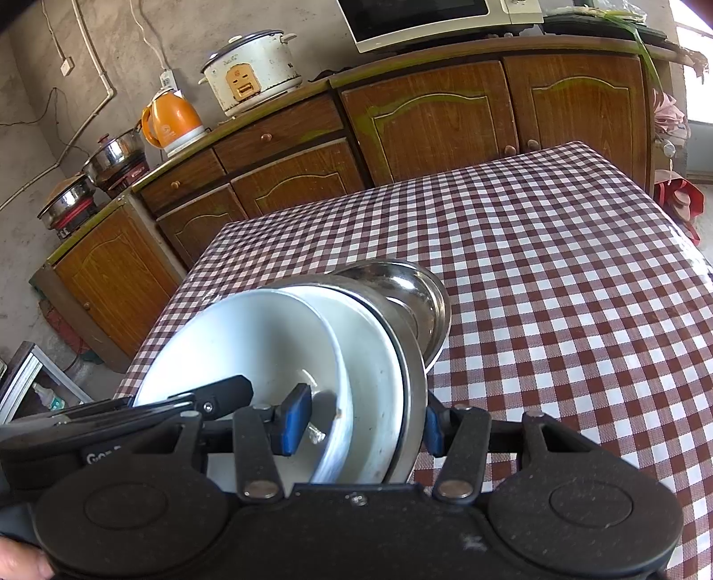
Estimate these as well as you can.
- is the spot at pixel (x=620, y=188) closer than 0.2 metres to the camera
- no
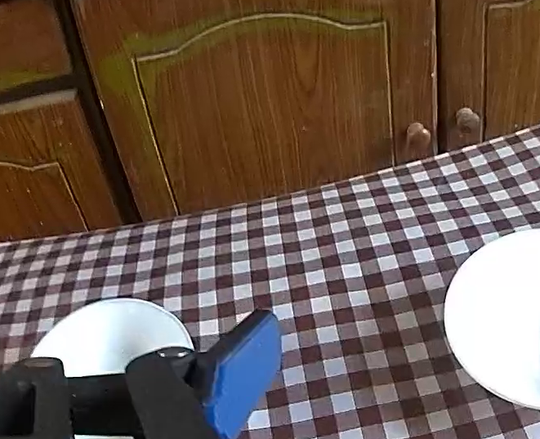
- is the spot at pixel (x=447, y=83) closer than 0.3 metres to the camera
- no
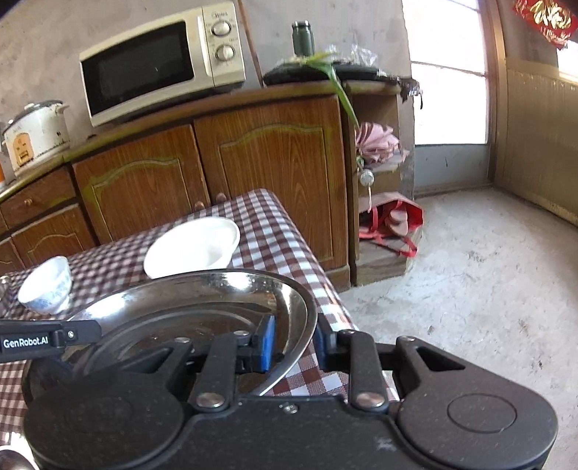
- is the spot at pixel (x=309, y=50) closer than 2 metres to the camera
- yes
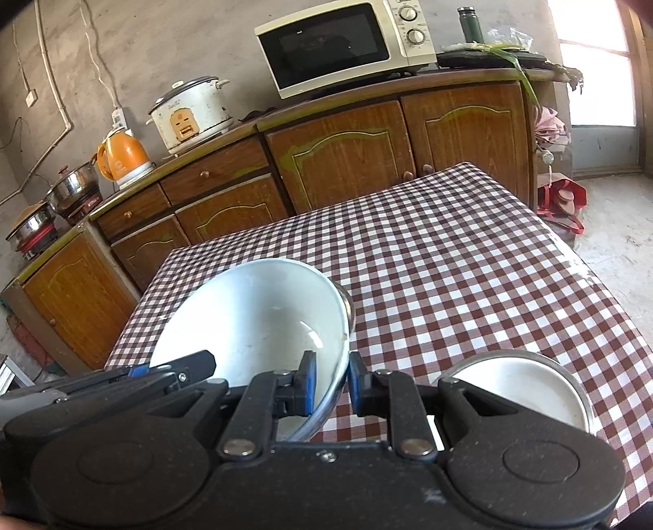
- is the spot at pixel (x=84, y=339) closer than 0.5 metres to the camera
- no
